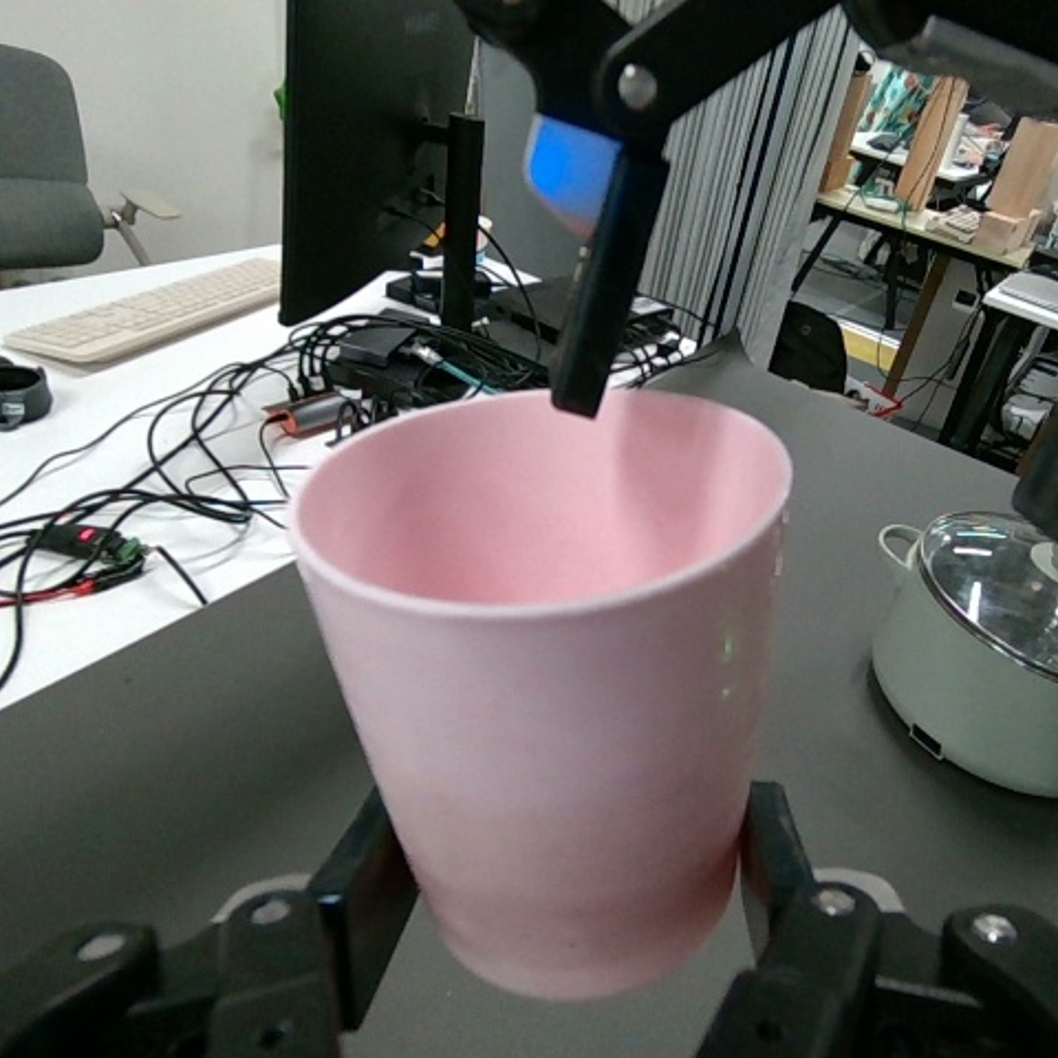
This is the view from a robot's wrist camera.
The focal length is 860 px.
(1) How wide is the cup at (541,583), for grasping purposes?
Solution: 5.8 centimetres
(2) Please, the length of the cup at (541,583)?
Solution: 9.3 centimetres
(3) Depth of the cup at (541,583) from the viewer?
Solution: 16.1 centimetres
